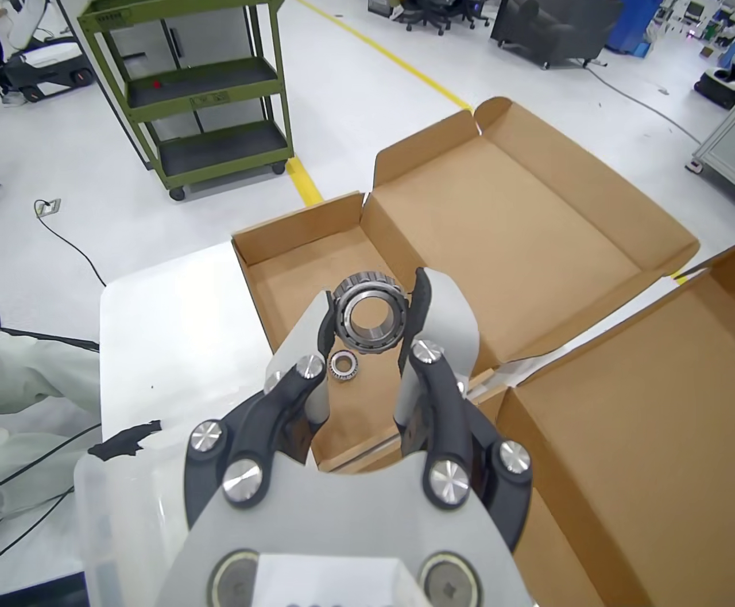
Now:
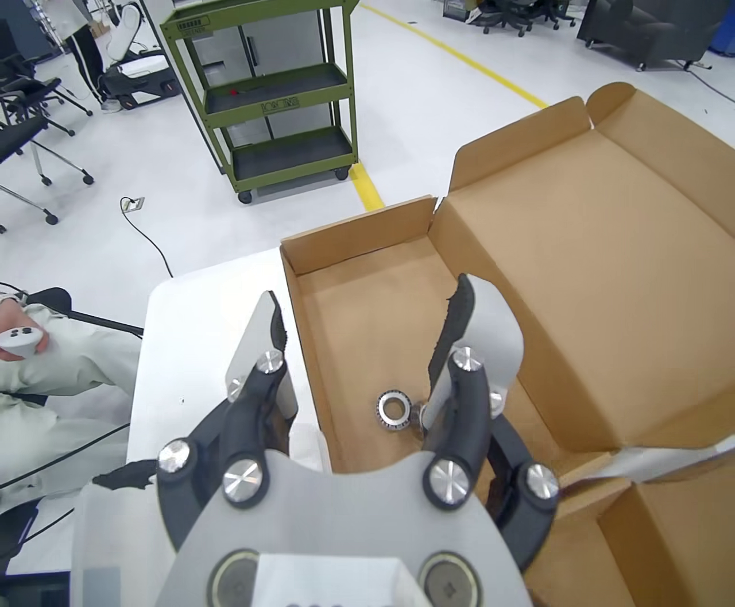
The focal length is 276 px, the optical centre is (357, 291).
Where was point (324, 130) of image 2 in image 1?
[256, 124]
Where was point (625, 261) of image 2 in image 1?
[500, 236]
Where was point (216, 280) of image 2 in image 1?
[168, 276]
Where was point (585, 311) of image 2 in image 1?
[473, 274]
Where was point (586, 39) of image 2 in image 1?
[498, 39]
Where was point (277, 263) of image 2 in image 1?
[231, 255]
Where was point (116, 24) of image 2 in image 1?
[18, 9]
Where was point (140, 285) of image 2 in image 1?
[66, 295]
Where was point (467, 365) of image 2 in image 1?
moved
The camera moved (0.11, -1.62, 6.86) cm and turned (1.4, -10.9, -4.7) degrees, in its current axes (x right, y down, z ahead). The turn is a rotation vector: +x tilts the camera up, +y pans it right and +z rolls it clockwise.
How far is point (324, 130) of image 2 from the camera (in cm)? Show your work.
Same point in image 1: (256, 124)
Lens distortion: small
With the camera's turn undone = (256, 124) rotated by (-1.4, 10.9, 4.7) degrees = (326, 135)
Parallax in y = 135 - 130 = 5 px, too small to triangulate
Depth ≈ 149.4 cm
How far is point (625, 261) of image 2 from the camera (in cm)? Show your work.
Same point in image 1: (500, 236)
Lens distortion: too large to triangulate
Depth ≈ 23.8 cm
